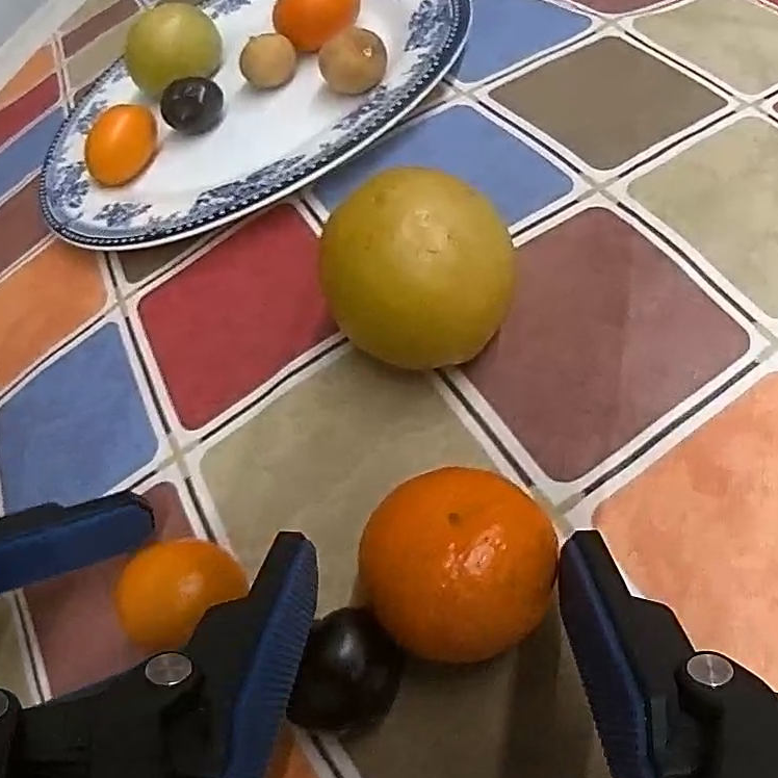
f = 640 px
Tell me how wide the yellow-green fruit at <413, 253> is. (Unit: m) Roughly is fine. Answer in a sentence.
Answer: Measured across, the yellow-green fruit at <413, 253> comes to 0.05 m.
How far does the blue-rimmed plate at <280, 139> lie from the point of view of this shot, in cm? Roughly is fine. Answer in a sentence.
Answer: Seen from the camera, the blue-rimmed plate at <280, 139> lies at a depth of 24 cm.
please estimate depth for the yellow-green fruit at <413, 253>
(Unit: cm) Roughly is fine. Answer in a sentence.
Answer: In camera coordinates, the yellow-green fruit at <413, 253> has a depth of 14 cm.
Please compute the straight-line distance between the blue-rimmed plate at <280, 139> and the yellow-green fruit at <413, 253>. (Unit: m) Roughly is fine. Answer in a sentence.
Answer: Going straight from the blue-rimmed plate at <280, 139> to the yellow-green fruit at <413, 253> covers 0.13 m.
